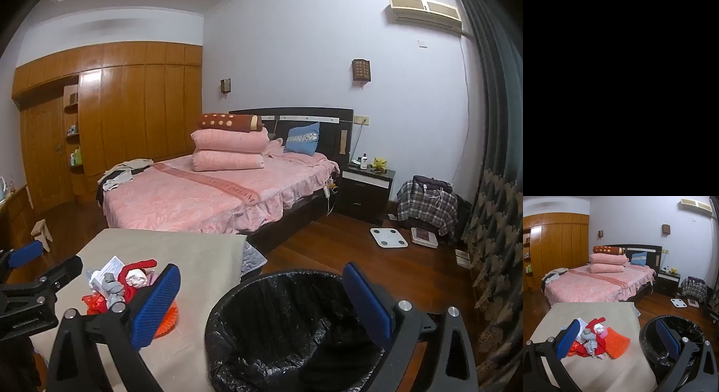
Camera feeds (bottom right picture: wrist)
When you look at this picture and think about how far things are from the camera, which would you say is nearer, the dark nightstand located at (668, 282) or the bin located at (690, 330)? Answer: the bin
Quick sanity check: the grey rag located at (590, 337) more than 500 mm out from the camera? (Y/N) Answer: N
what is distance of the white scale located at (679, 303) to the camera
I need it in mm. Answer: about 1534 mm
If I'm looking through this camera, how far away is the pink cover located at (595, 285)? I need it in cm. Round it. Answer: about 104 cm
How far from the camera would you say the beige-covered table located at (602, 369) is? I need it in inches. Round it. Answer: about 9 in
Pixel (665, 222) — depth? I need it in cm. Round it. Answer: about 153 cm
